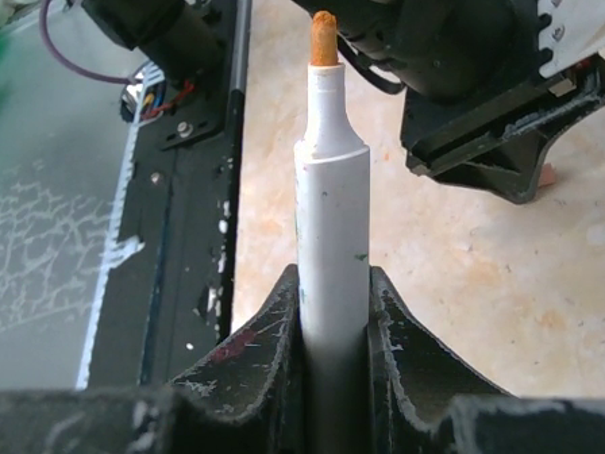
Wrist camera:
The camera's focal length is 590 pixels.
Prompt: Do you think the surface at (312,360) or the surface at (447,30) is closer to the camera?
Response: surface at (312,360)

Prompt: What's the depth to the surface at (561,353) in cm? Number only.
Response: 28.9

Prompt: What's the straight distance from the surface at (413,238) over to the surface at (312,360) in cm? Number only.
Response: 27.1

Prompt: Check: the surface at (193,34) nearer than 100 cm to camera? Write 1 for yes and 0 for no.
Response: 1

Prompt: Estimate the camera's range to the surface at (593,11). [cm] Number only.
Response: 20.0

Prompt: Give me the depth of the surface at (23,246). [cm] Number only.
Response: 58.2

